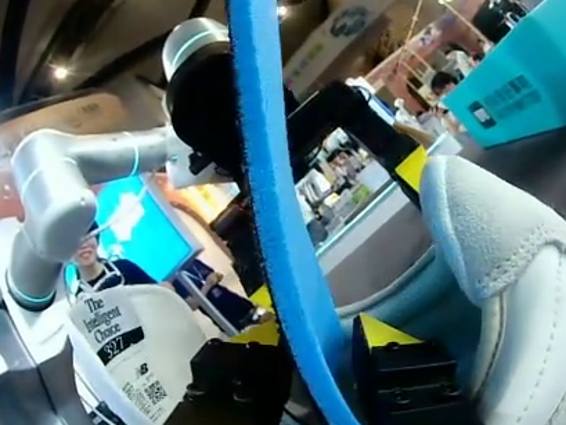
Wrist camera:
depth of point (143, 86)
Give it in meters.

4.88 m.

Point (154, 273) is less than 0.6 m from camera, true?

No.

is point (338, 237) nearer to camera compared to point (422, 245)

No.

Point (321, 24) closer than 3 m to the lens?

No.

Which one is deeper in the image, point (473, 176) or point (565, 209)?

Point (565, 209).

